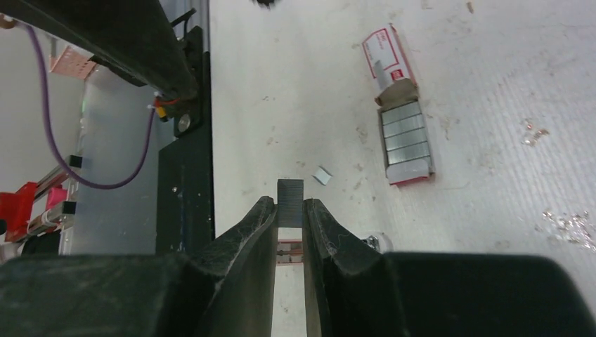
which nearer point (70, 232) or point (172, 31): Point (172, 31)
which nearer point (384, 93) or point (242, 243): Point (242, 243)
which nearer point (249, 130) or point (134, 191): Point (249, 130)
